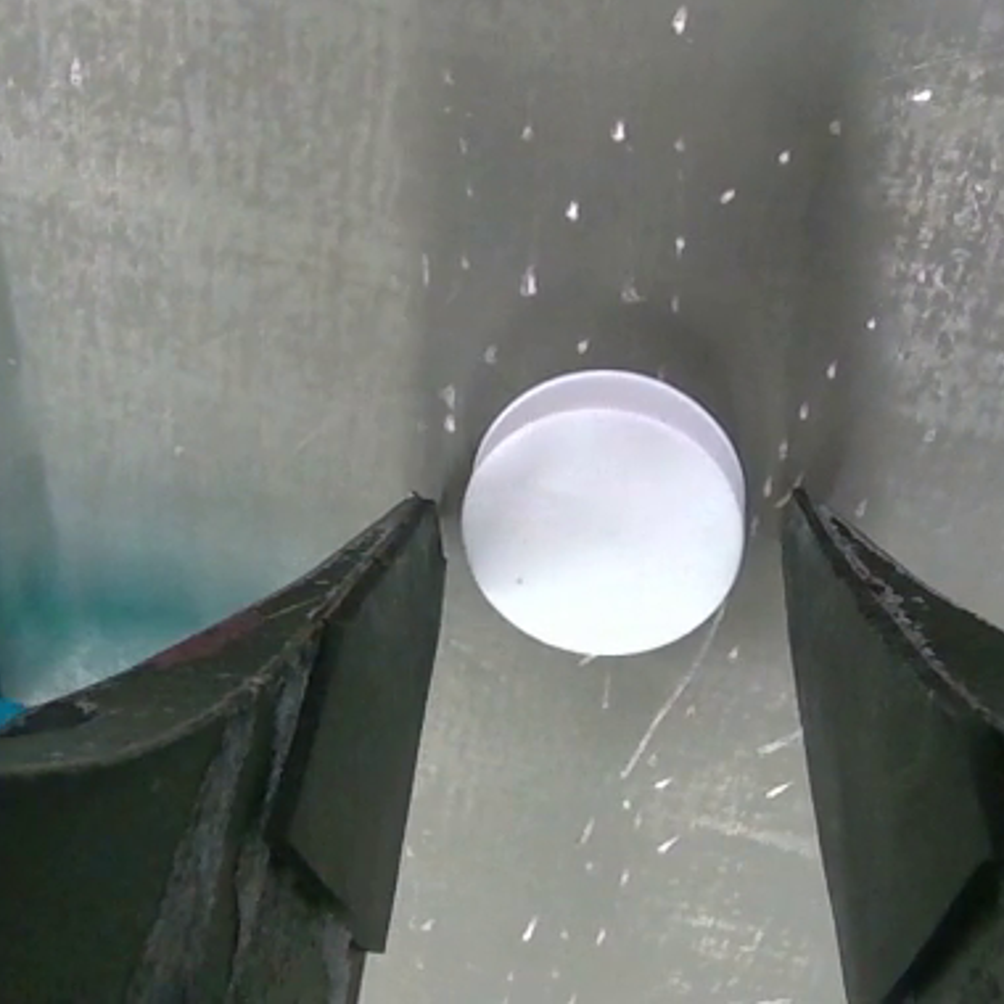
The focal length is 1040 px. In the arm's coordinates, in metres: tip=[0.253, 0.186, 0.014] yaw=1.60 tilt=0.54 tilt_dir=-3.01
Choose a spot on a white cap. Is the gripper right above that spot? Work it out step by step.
White cap: pixel (606, 487)
Where the gripper would land: (613, 519)
Offset right in the image ≈ 0.000 m
Offset up in the image ≈ 0.010 m
Image right, in the arm's axes = (cos(yaw), sin(yaw)) = (cos(1.60), sin(1.60)) = (-0.029, 1.000)
Image up, in the arm's axes = (-sin(yaw), cos(yaw)) = (-1.000, -0.029)
Move = offset right × image right + offset up × image up = 0.000 × (-0.029, 1.000) + 0.010 × (-1.000, -0.029) = (-0.010, 0.000) m
Target = tip + move = (0.253, 0.186) + (-0.010, 0.000) = (0.243, 0.186) m
Length of the move = √((-0.010)² + 0.000²) = 0.010 m
Lined up (within 0.02 m)? 0.010 < 0.02, so yes
